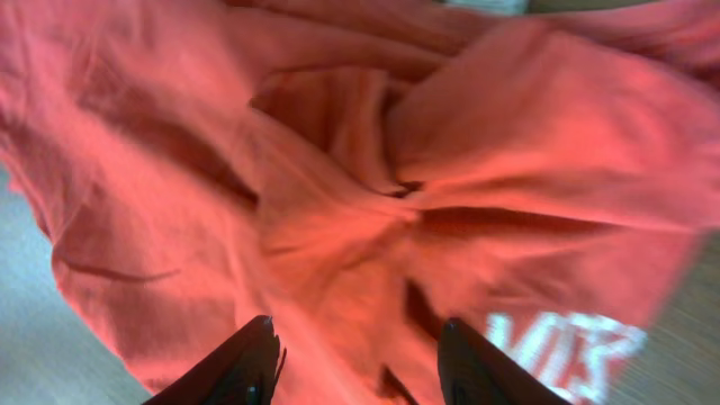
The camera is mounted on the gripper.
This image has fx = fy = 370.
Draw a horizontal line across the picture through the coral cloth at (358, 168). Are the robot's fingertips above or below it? The robot's fingertips appear below the coral cloth at (358, 168) in the picture.
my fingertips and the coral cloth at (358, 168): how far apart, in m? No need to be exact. About 0.07m straight-line.
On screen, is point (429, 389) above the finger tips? No.
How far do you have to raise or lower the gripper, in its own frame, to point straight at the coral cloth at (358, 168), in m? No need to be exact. Shift 0.02m up.
